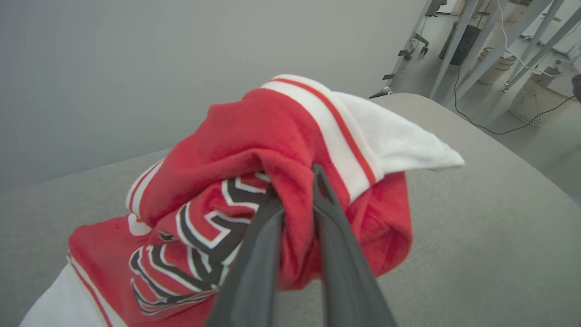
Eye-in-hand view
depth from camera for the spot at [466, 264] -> 27.5 cm
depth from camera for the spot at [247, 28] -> 45.4 cm
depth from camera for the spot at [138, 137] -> 50.9 cm
